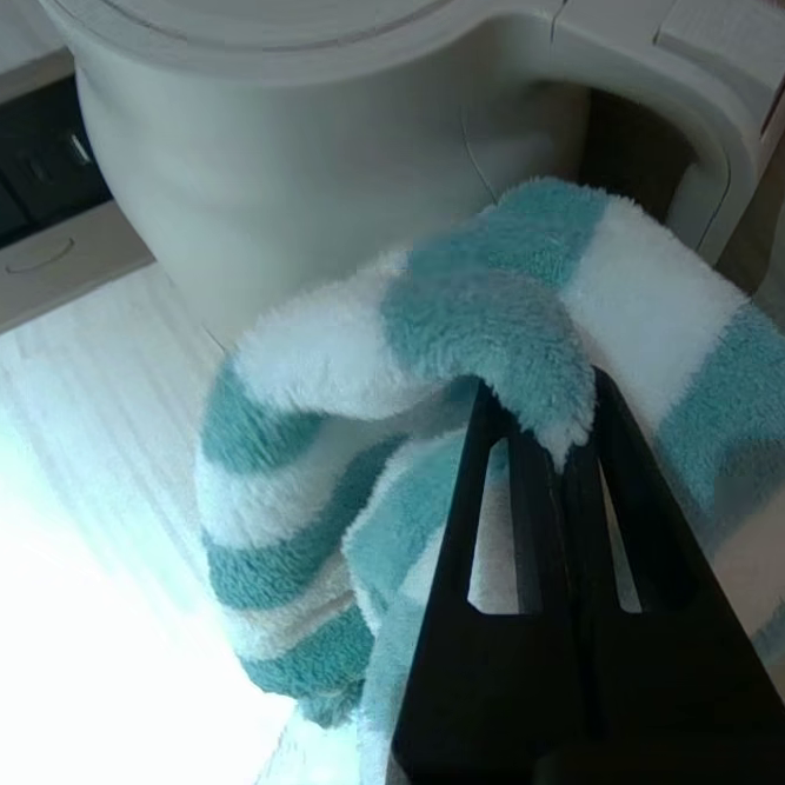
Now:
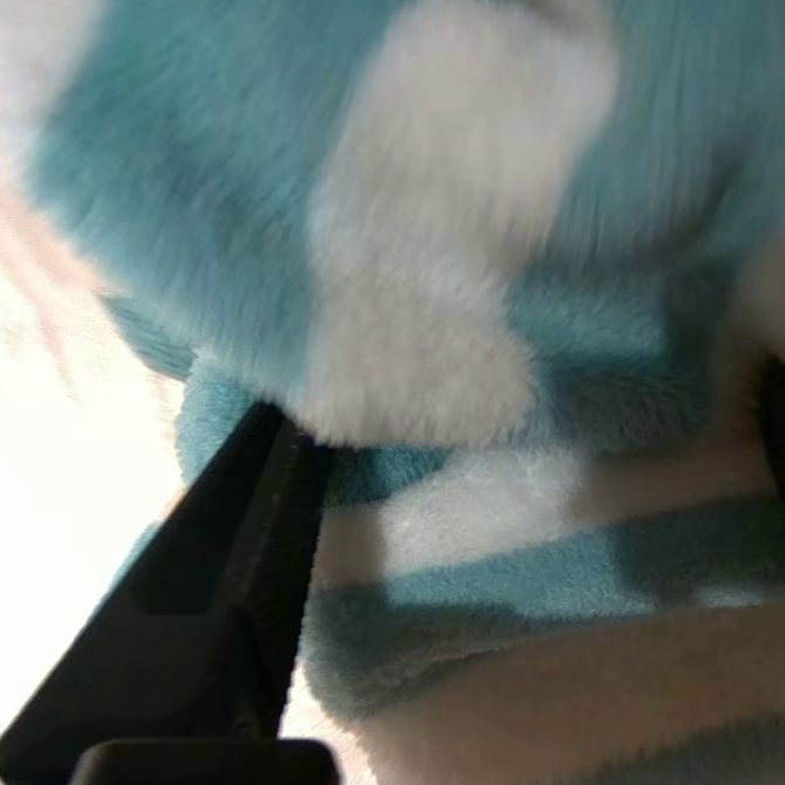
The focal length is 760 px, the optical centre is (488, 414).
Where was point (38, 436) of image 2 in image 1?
[149, 724]
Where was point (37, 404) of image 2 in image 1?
[149, 699]
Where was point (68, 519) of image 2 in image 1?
out of view
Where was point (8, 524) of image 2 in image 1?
out of view
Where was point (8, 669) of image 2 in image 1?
out of view
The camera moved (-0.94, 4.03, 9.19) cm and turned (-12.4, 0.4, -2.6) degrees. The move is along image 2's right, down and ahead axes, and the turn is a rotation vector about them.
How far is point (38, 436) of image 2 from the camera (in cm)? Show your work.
In image 1: (149, 724)
Lens distortion: small
Corrected for the turn = (149, 724) rotated by (12.4, -0.4, 2.6) degrees = (153, 531)
Shift in x = 153 - 38 = 115 px
Pixels from centre = 153 - 488 = -335 px
Depth = (focal length * move right - pixels from centre * move ahead) / shift = (760 * (-0.94) - (-335) * 9.19) / 115 = (-714.4 - (-3078.65)) / 115 = 2364.25 / 115 = 20.6 cm
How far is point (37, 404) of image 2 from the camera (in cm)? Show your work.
In image 1: (149, 699)
Lens distortion: small
Corrected for the turn = (149, 699) rotated by (12.4, -0.4, 2.6) degrees = (152, 509)
Shift in x = 152 - 37 = 115 px
Pixels from centre = 152 - 488 = -336 px
Depth = (focal length * move right - pixels from centre * move ahead) / shift = (760 * (-0.94) - (-336) * 9.19) / 115 = (-714.4 - (-3087.84)) / 115 = 2373.44 / 115 = 20.6 cm
